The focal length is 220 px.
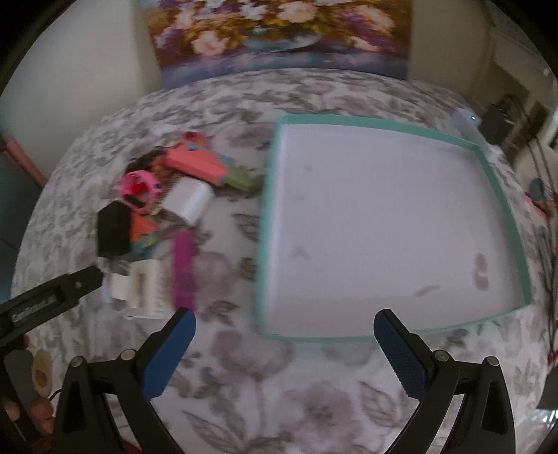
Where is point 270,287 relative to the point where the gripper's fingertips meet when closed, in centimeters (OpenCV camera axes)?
(-1.1, -0.3, 4.2)

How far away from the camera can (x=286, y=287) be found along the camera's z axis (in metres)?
0.173

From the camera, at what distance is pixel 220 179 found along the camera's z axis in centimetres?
20.3

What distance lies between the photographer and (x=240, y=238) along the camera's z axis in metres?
0.198

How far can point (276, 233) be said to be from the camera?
19.1cm

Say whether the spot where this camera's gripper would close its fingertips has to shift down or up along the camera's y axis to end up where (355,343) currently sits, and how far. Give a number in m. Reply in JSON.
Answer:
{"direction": "down", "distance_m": 0.040}

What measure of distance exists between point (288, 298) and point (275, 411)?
0.318 feet

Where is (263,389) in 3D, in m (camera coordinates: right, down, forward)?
(-0.015, 0.113, 0.142)

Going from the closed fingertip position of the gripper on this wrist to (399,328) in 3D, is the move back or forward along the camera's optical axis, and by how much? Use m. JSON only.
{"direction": "back", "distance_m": 0.049}

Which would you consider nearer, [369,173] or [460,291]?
[460,291]

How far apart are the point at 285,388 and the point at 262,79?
482 mm

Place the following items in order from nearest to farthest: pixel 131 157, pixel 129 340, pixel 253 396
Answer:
pixel 253 396, pixel 129 340, pixel 131 157

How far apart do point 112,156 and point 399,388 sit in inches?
21.99

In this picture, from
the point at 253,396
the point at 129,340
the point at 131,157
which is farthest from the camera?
the point at 131,157

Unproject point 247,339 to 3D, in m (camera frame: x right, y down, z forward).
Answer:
(-0.029, 0.075, 0.161)

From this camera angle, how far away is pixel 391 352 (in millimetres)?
81

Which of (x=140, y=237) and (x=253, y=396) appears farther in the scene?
(x=140, y=237)

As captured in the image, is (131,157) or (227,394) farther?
(131,157)

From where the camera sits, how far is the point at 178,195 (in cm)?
19.5

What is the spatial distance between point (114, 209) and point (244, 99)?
10.81 inches

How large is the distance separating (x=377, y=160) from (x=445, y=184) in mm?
92

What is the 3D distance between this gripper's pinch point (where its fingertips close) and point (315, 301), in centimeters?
4.5

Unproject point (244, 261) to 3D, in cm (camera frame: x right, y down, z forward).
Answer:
(-3.4, 1.3, 18.8)

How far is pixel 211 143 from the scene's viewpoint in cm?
25.9

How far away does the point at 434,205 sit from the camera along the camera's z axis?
18.7 cm

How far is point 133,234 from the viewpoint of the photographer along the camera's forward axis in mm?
190

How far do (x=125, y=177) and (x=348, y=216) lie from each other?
260 millimetres
